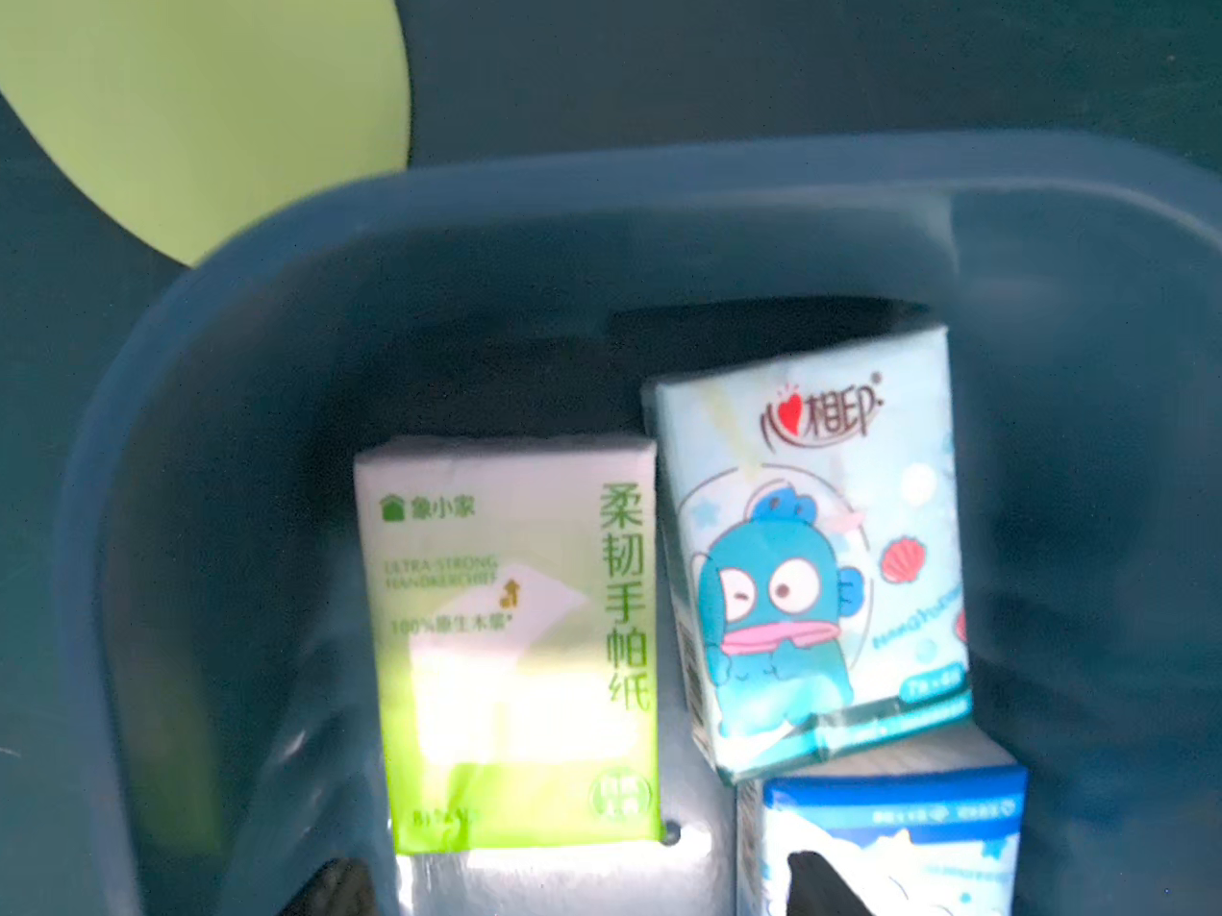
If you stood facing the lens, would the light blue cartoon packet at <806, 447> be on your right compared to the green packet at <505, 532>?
No
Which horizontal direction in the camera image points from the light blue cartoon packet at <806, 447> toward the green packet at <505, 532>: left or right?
Left
